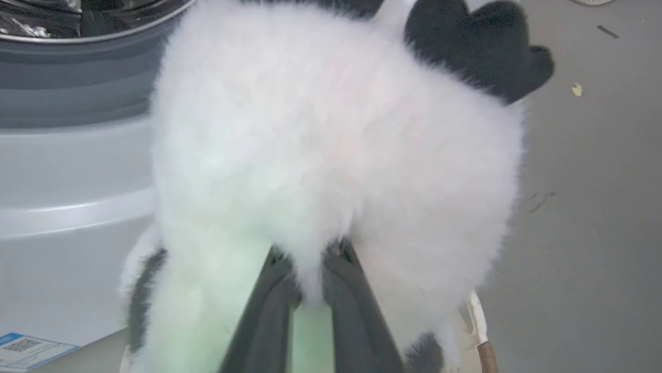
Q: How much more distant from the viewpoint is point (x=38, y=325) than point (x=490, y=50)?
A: 7.3 in
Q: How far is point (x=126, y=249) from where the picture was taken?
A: 10.1 in
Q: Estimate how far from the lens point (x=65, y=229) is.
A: 8.3 in
